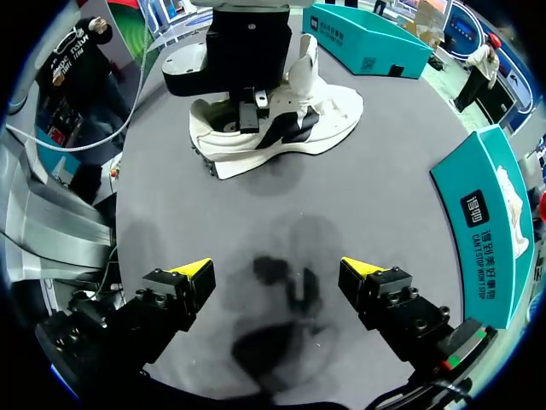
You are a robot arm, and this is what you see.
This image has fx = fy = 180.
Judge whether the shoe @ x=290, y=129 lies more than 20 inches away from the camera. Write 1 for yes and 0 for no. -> 0
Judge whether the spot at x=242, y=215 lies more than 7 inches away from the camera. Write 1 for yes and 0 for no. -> 1
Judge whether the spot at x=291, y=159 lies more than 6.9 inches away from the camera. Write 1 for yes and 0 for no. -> 1
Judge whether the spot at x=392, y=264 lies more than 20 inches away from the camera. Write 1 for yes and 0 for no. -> 0
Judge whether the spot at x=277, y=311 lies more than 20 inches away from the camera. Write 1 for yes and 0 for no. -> 0
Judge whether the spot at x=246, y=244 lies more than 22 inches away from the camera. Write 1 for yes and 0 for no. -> 0
